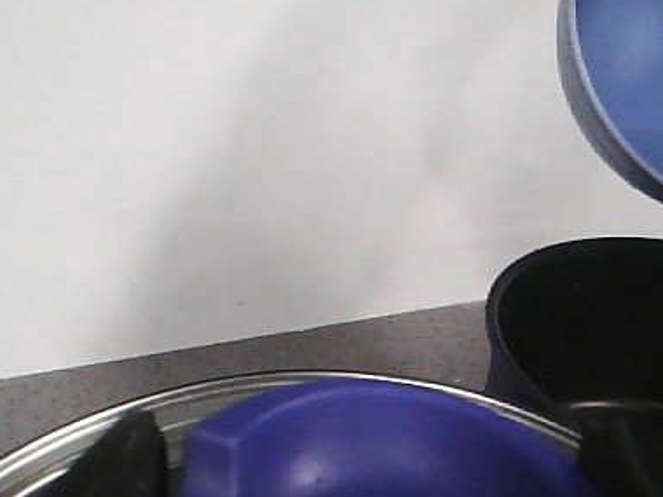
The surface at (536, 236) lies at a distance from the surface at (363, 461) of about 52.4 cm.
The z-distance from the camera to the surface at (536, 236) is 60.0 cm.
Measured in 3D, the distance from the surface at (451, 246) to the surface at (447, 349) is 6.9 cm.
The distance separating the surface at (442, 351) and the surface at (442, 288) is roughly 5.2 cm.
